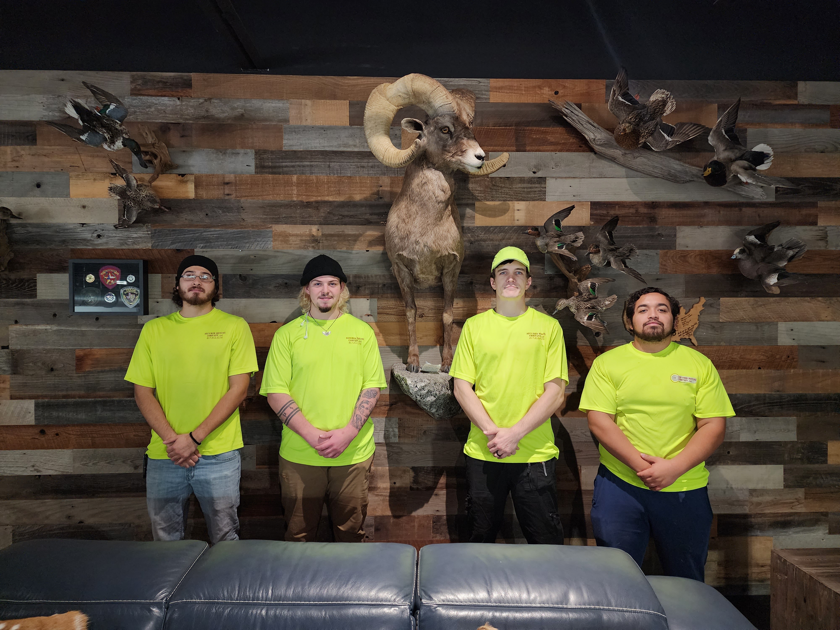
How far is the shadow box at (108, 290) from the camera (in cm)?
283.1
